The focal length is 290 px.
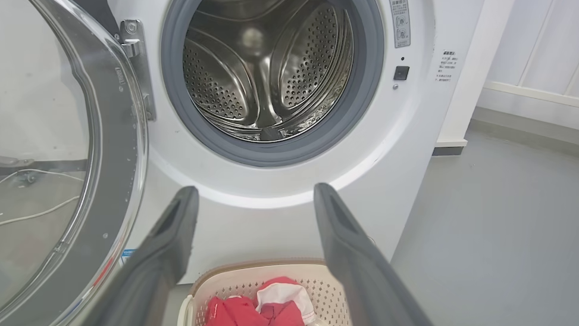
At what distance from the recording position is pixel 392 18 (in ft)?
1.486

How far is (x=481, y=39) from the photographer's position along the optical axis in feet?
3.829

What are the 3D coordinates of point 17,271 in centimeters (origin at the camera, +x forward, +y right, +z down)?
(24.5, -25.4, 10.1)

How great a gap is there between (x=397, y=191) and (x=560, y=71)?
158.6 centimetres

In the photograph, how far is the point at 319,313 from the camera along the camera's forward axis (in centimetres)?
59.8

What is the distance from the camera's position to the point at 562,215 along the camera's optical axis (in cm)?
102.4

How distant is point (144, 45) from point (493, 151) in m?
1.574

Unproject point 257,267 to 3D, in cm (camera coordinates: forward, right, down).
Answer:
(55.0, -6.2, 19.9)

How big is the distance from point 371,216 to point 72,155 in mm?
535

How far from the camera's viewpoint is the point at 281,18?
77.1cm

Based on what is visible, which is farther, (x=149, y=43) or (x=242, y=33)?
(x=242, y=33)

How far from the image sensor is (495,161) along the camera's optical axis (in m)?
1.353

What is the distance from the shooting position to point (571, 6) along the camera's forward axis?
1.408 m

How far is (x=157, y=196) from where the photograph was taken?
493 millimetres

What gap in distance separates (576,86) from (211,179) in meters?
1.933

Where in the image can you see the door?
(9, 163)

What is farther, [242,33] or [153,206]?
[242,33]

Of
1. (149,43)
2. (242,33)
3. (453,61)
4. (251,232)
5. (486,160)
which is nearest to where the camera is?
(149,43)
